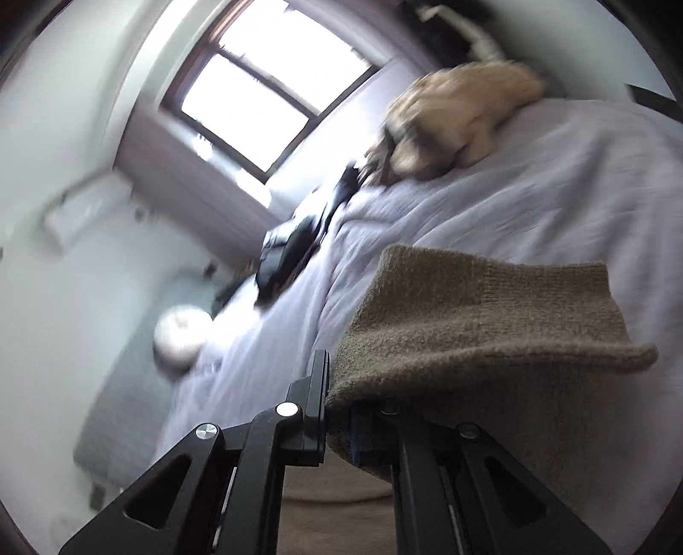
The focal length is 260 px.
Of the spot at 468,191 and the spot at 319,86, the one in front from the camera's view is the spot at 468,191.
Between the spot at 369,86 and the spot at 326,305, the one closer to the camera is the spot at 326,305.
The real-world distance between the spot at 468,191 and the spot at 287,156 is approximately 1.76m.
